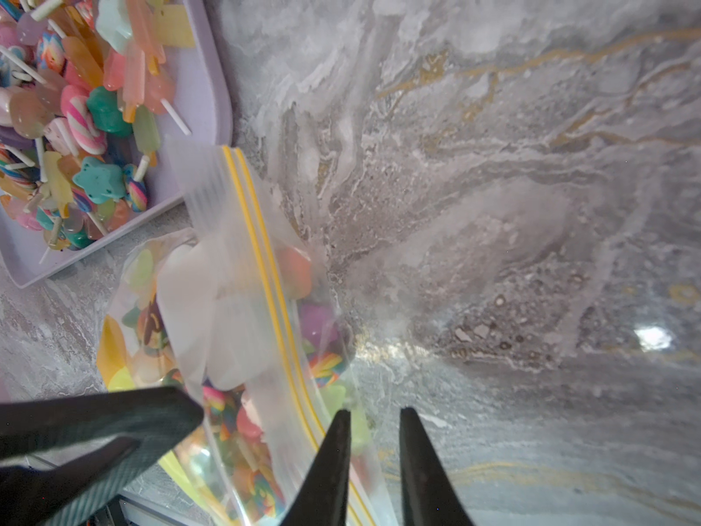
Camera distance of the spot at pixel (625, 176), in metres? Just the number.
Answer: 0.074
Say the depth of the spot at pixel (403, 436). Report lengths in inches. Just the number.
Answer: 3.2
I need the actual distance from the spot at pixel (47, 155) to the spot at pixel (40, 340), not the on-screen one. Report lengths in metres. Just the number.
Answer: 0.319
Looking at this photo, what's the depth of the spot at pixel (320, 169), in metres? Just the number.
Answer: 0.124
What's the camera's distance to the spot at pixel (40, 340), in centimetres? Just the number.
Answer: 38.8
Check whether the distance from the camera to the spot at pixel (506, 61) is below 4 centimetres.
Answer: no
